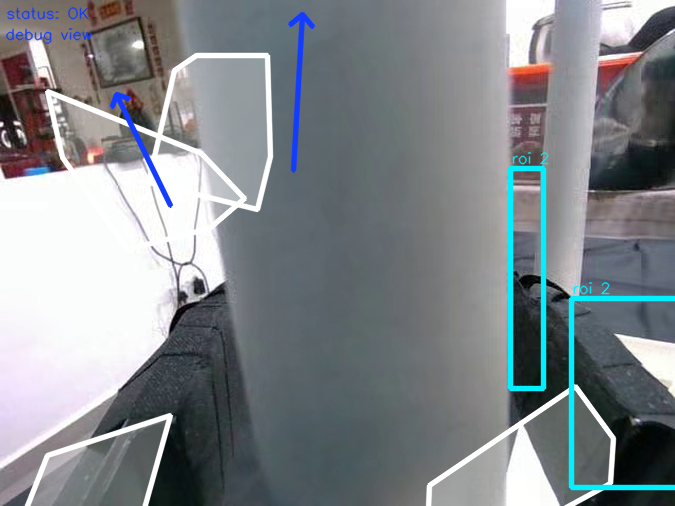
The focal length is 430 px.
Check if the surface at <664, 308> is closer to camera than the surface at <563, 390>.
nope
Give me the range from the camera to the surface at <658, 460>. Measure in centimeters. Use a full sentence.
In this image, the depth of the surface at <658, 460> is roughly 5.7cm.
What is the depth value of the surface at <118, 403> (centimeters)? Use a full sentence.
The surface at <118, 403> sits 6.1cm from the camera.
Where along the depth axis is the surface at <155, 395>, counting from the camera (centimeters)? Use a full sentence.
From where the picture was taken, the surface at <155, 395> is about 6.2cm away.
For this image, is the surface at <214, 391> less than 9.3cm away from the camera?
yep
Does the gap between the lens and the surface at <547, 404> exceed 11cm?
nope
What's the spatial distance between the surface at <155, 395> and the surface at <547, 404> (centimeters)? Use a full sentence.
The surface at <155, 395> and the surface at <547, 404> are 6.4cm apart.
